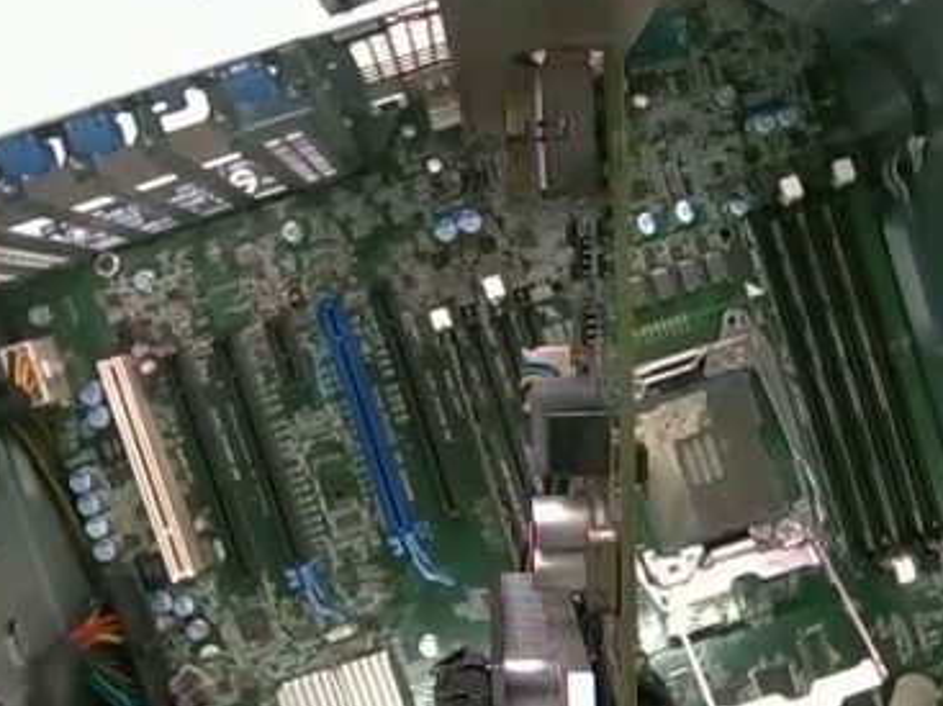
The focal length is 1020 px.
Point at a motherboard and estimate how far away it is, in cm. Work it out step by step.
Position in the image: (291, 396)
Edges: (141, 590), (911, 350)
Span in pixels = sqrt((911 - 141)^2 + (590 - 350)^2) = 807 px
Real span: about 30.6 cm
Distance = focal length * real span / span in pixels = 1020 * 30.6 / 807 = 38.7 cm
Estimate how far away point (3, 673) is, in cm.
31.5
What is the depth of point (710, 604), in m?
0.383
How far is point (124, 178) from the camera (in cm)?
28.5
